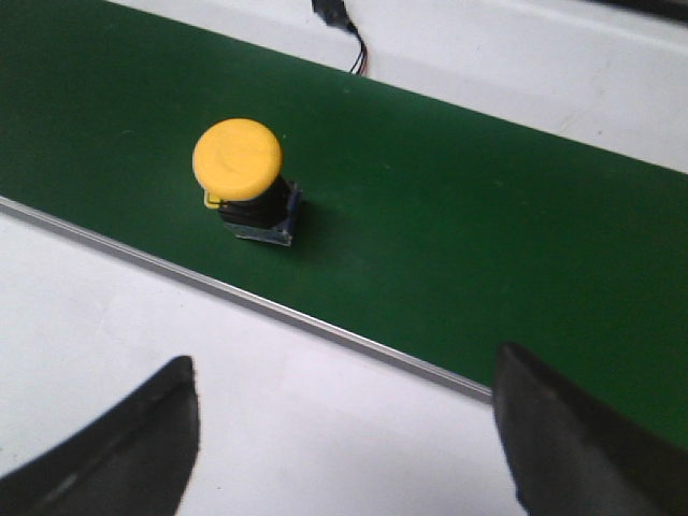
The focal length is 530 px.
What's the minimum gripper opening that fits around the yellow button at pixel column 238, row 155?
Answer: 36 mm
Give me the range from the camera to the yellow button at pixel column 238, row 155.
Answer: 217 mm
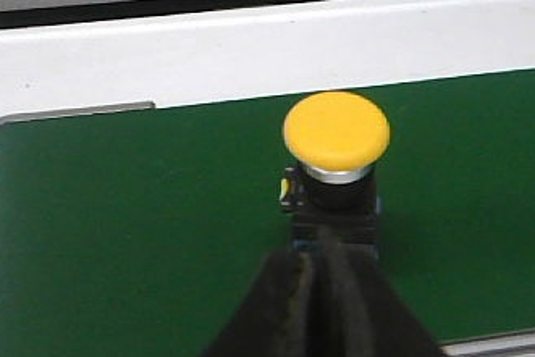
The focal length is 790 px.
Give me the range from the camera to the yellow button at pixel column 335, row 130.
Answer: 295 mm
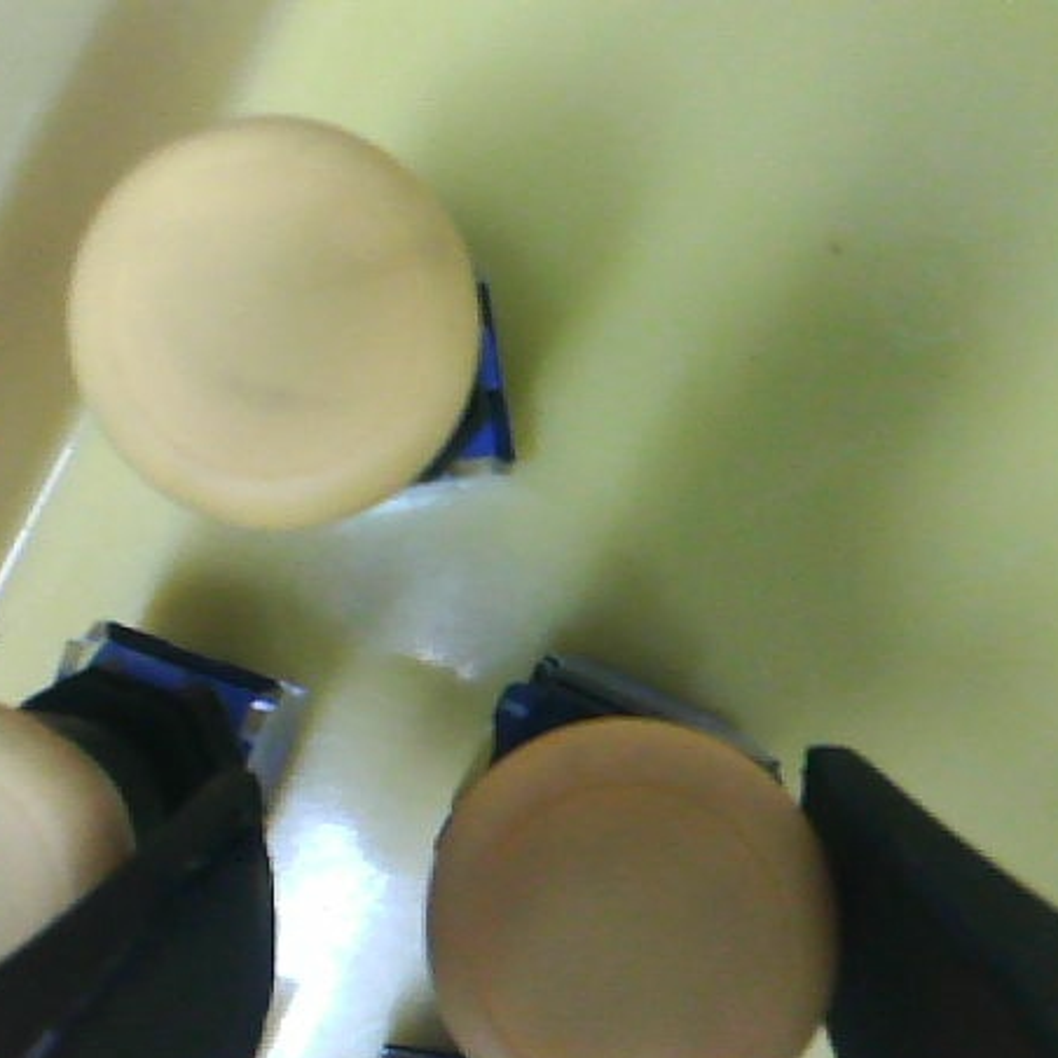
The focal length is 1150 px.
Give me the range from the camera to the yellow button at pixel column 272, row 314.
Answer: 107 mm
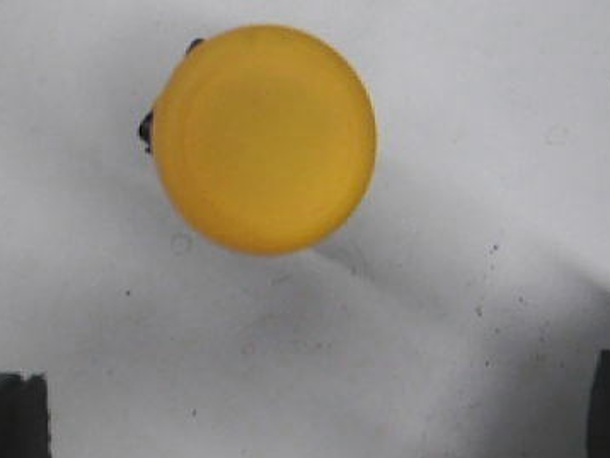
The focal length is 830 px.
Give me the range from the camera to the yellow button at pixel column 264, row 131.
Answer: 140 mm
